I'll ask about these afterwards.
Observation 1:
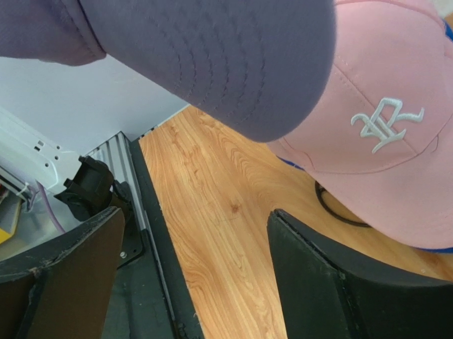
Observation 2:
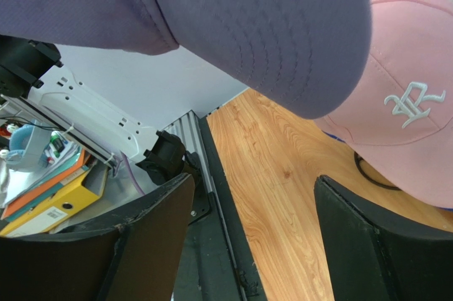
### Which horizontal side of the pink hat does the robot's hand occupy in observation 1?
left

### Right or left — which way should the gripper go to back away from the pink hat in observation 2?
left

